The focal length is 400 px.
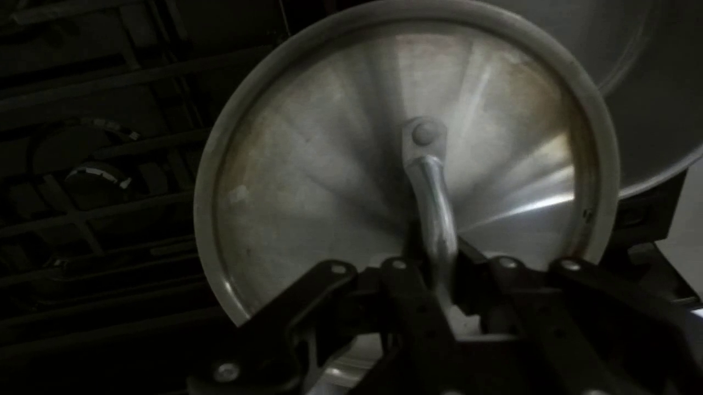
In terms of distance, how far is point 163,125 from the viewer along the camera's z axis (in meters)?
0.345

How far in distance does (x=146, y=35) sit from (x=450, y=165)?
26.9 centimetres

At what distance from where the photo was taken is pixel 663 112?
0.307 meters

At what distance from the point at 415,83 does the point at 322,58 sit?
0.038m

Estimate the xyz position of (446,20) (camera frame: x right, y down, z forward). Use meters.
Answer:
(0.034, -0.068, 0.151)

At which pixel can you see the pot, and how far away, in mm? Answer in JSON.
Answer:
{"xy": [653, 114], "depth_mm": 311}

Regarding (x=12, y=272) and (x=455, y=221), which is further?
(x=12, y=272)

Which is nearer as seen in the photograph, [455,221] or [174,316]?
[455,221]

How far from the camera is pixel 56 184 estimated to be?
1.117 feet

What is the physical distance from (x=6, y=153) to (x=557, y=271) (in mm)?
453

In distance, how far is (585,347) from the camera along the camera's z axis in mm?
83

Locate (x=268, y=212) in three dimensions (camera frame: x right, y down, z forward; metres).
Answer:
(-0.038, 0.005, 0.179)

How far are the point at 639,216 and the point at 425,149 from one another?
0.360 meters

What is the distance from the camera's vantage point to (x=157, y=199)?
361 mm

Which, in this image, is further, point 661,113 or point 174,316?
point 174,316

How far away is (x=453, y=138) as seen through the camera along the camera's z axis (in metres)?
0.163

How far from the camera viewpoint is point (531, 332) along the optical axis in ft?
0.293

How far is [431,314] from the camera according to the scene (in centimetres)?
9.5
